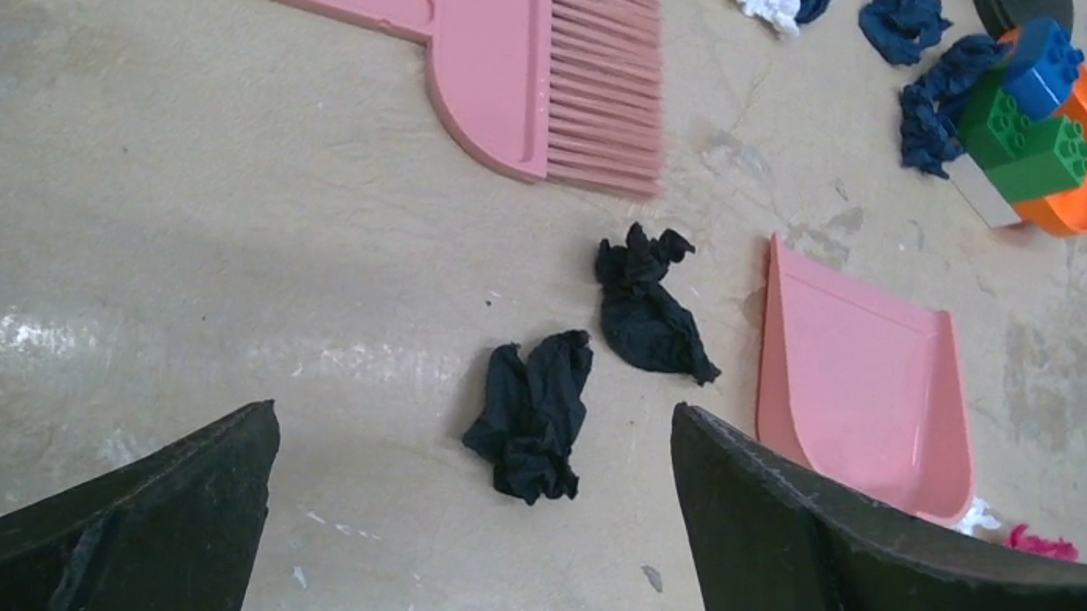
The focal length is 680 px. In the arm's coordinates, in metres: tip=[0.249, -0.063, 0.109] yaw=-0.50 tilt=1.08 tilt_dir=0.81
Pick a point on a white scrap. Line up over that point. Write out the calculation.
White scrap: pixel (769, 5)
Going straight down, the gripper lands at: (358, 419)
Gap right in the picture ≈ 0.209 m
Gap up in the picture ≈ 0.219 m
Picture right, in the arm's axes = (cos(yaw), sin(yaw)) = (cos(-0.50), sin(-0.50)) = (0.878, -0.479)
Picture up, in the arm's axes = (-sin(yaw), cos(yaw)) = (0.479, 0.878)
Move = gap right · picture right + gap up · picture up = 0.209 · (0.878, -0.479) + 0.219 · (0.479, 0.878) = (0.288, 0.092) m
Target = tip + move = (0.249, -0.063) + (0.288, 0.092) = (0.537, 0.029) m
Length of the move = √(0.288² + 0.092²) = 0.302 m
Lined up before moving (within 0.02 m)? 0.302 ≥ 0.02, so no
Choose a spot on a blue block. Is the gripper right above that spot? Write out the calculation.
Blue block: pixel (1045, 60)
Going straight down, the gripper lands at: (358, 419)
Gap right in the picture ≈ 0.379 m
Gap up in the picture ≈ 0.207 m
Picture right, in the arm's axes = (cos(yaw), sin(yaw)) = (cos(-0.50), sin(-0.50)) = (0.878, -0.479)
Picture up, in the arm's axes = (-sin(yaw), cos(yaw)) = (0.479, 0.878)
Move = gap right · picture right + gap up · picture up = 0.379 · (0.878, -0.479) + 0.207 · (0.479, 0.878) = (0.432, 0.000) m
Target = tip + move = (0.249, -0.063) + (0.432, 0.000) = (0.681, -0.063) m
Length of the move = √(0.432² + 0.000²) = 0.432 m
Lined up (within 0.02 m)? 0.432 ≥ 0.02, so no
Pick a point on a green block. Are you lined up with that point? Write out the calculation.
Green block: pixel (1050, 169)
Going straight down, the gripper lands at: (358, 419)
Gap right in the picture ≈ 0.383 m
Gap up in the picture ≈ 0.143 m
Picture right, in the arm's axes = (cos(yaw), sin(yaw)) = (cos(-0.50), sin(-0.50)) = (0.878, -0.479)
Picture up, in the arm's axes = (-sin(yaw), cos(yaw)) = (0.479, 0.878)
Move = gap right · picture right + gap up · picture up = 0.383 · (0.878, -0.479) + 0.143 · (0.479, 0.878) = (0.405, -0.058) m
Target = tip + move = (0.249, -0.063) + (0.405, -0.058) = (0.654, -0.121) m
Length of the move = √(0.405² + (-0.058)²) = 0.409 m
Lined up (within 0.02 m)? 0.409 ≥ 0.02, so no
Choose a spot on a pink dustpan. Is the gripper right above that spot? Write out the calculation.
Pink dustpan: pixel (862, 400)
Going straight down, the gripper lands at: (358, 419)
Gap right in the picture ≈ 0.272 m
Gap up in the picture ≈ 0.011 m
Picture right, in the arm's axes = (cos(yaw), sin(yaw)) = (cos(-0.50), sin(-0.50)) = (0.878, -0.479)
Picture up, in the arm's axes = (-sin(yaw), cos(yaw)) = (0.479, 0.878)
Move = gap right · picture right + gap up · picture up = 0.272 · (0.878, -0.479) + 0.011 · (0.479, 0.878) = (0.244, -0.121) m
Target = tip + move = (0.249, -0.063) + (0.244, -0.121) = (0.493, -0.184) m
Length of the move = √(0.244² + (-0.121)²) = 0.272 m
Lined up (within 0.02 m)? 0.272 ≥ 0.02, so no
